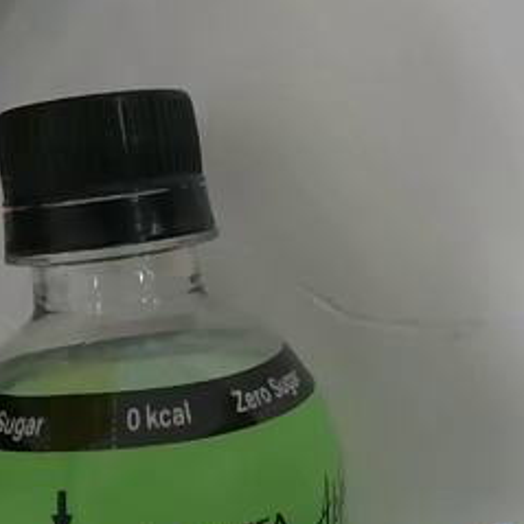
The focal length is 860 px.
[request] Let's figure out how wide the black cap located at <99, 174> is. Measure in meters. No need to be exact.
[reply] About 0.03 m.
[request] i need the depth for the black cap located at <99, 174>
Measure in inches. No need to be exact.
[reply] About 5 in.
